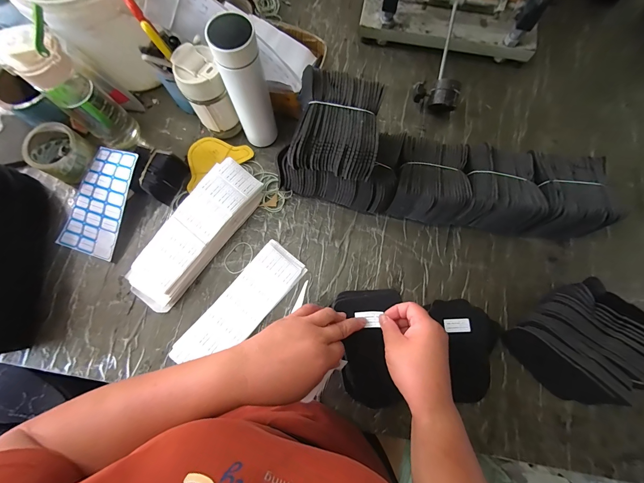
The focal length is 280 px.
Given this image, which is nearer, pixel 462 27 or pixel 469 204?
pixel 469 204

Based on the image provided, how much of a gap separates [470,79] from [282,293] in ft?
1.95

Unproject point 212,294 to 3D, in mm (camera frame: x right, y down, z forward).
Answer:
(-199, 96, 513)

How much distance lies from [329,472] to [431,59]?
0.73m

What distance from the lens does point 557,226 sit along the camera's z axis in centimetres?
47.4

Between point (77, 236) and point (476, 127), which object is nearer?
point (77, 236)

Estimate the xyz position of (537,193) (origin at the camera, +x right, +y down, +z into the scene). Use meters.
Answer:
(0.346, -0.076, 0.452)

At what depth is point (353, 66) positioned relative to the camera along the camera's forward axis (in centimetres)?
61.5

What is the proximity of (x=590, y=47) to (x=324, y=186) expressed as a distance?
0.66 m

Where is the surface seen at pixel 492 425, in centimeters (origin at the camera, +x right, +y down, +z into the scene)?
(28.1, 30.3, 46.5)

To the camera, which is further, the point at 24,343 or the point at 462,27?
the point at 462,27

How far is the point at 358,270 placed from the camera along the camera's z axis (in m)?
0.53

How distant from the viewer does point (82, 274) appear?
0.51m

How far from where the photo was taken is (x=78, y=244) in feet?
1.71

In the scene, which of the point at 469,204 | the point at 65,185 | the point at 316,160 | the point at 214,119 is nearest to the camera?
the point at 316,160

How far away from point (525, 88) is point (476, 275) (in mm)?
424

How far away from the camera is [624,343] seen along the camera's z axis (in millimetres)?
408

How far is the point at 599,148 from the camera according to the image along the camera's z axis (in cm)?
56.3

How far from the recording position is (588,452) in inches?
17.73

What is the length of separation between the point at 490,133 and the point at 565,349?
1.365 feet

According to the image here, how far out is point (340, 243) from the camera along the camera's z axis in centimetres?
53.7

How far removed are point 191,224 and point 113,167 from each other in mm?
195

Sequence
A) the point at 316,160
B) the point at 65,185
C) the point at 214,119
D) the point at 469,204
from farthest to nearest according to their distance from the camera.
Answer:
the point at 65,185, the point at 214,119, the point at 469,204, the point at 316,160
